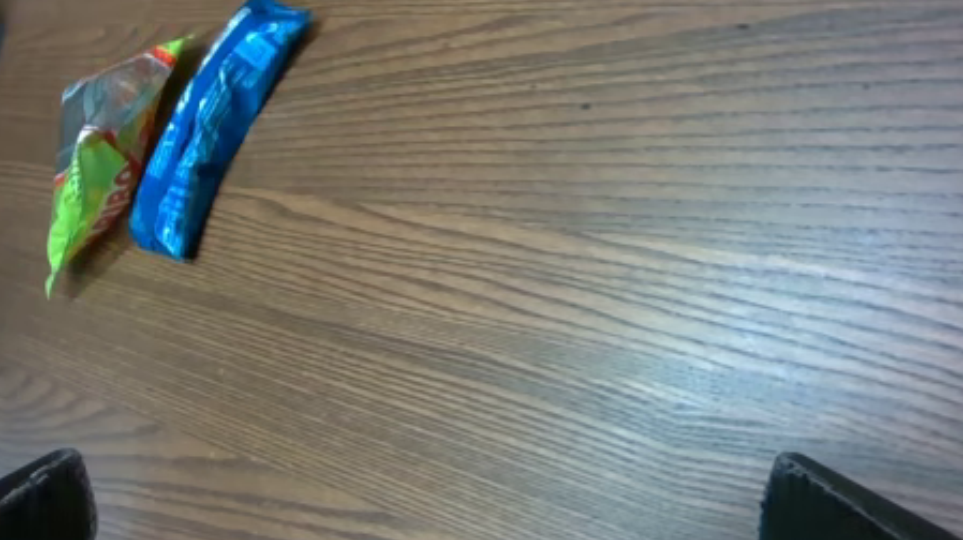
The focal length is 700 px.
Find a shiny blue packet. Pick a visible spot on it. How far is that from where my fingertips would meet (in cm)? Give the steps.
Where the fingertips would meet: at (420, 489), depth ≈ 9.5 cm
Shiny blue packet: at (230, 86), depth ≈ 45.4 cm
Forward = object depth − fingertip depth = 45.4 − 9.5 = 35.9 cm
Right of the fingertips ≈ -12.5 cm
Down from the fingertips ≈ -13.2 cm
Total distance = √(forward² + right² + down²) = √(35.9² + (-12.5)² + (-13.2)²) = 40.2 cm
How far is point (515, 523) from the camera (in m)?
0.338
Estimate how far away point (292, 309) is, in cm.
42.6
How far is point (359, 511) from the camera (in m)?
0.377
